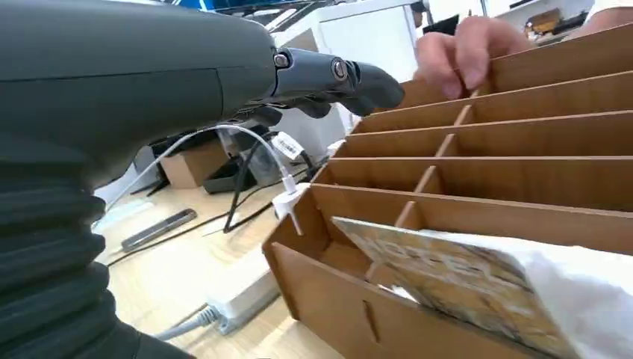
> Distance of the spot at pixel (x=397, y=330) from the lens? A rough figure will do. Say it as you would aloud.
Fourteen centimetres
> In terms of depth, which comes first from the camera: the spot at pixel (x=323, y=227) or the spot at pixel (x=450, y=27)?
The spot at pixel (x=323, y=227)
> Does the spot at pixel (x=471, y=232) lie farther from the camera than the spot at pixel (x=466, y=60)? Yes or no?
No
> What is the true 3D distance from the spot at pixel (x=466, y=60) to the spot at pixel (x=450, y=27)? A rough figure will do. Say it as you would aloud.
Two hundred sixty-two centimetres
